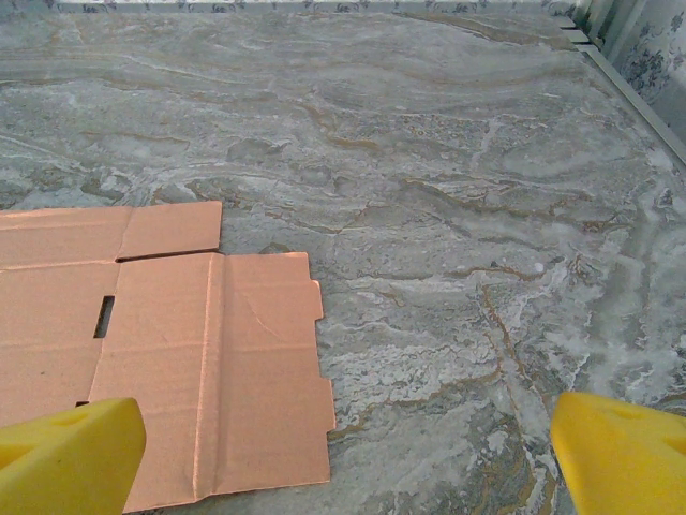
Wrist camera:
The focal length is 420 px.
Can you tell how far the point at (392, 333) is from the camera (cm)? 17.4 centimetres
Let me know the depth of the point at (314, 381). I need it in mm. 159 millimetres
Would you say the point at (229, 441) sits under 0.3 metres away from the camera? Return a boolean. True
